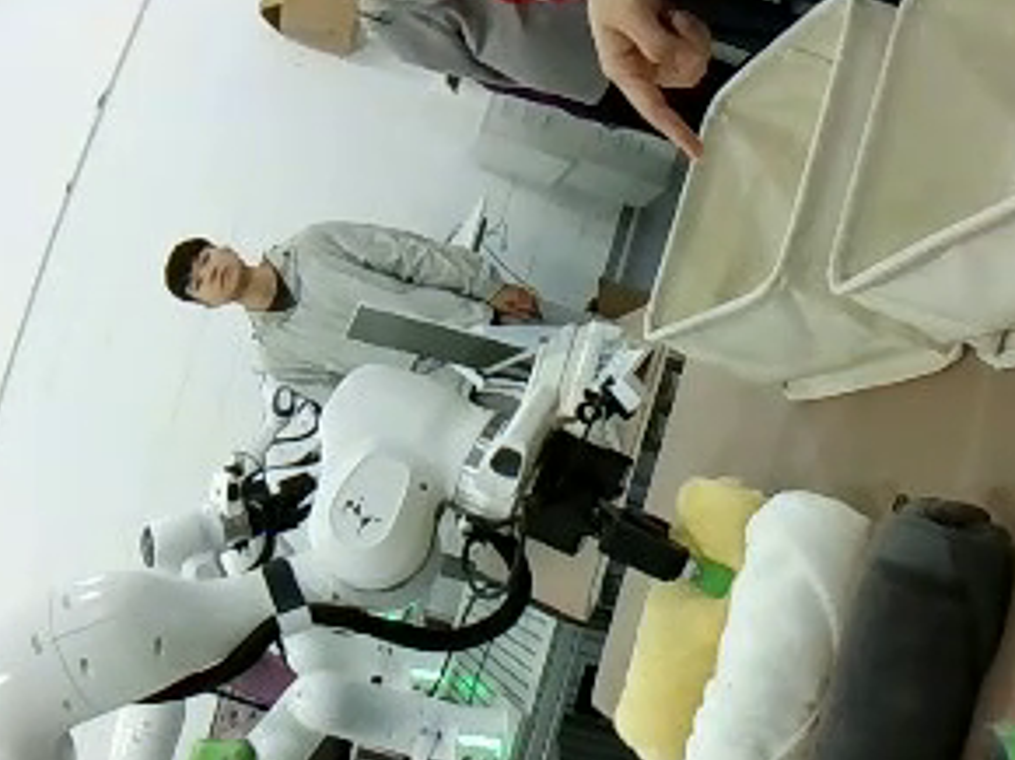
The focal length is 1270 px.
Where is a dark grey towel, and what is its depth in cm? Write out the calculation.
Position in the image: (922, 628)
Edges: (833, 678), (971, 716)
Apparent size = √((971 − 833)² + (716 − 678)²) = 143 px
True size ≈ 7.5 cm
Distance = focal length × true size ÷ apparent size = 1270 × 7.5 ÷ 143 = 66.6 cm
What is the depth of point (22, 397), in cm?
422.6
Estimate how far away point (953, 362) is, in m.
0.80
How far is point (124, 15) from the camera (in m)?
4.32
